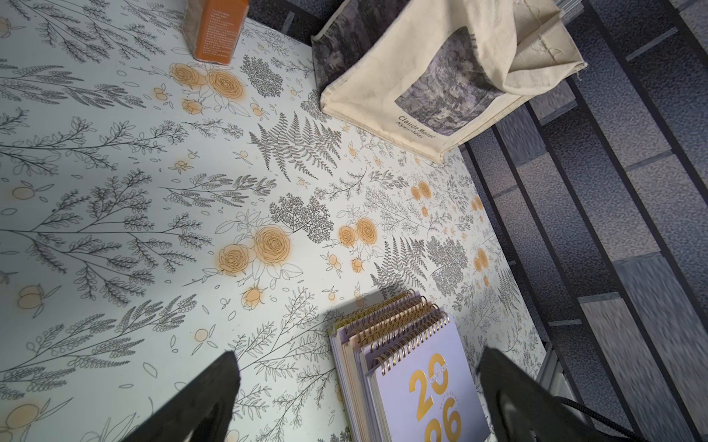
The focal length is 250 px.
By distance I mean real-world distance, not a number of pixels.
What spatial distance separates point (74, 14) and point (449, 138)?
541mm

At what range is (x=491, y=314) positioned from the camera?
52.6 centimetres

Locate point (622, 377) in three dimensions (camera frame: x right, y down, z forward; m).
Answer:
(0.621, 0.347, 0.581)

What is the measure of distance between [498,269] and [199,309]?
2.132 feet

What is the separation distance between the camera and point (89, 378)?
16.0 cm

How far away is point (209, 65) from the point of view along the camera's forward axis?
0.973 ft

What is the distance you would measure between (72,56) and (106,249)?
16.5cm

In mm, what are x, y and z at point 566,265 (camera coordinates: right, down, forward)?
(536, 110, 636)

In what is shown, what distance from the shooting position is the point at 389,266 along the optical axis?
378 millimetres

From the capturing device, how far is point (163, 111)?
0.246 meters

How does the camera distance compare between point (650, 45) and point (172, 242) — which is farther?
point (650, 45)

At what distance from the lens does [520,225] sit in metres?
0.703

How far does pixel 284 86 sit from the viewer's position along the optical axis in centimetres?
36.7

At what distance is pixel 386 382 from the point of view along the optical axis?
222 millimetres

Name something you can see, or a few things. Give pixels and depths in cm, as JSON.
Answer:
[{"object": "orange spice jar", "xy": [214, 30], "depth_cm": 26.3}, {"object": "cream tote bag", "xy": [420, 77], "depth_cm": 37.6}, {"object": "calendars", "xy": [413, 375], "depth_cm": 24.7}]

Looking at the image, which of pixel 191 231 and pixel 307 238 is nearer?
pixel 191 231

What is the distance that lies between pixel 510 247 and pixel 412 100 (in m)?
0.539

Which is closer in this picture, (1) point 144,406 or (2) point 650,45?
(1) point 144,406
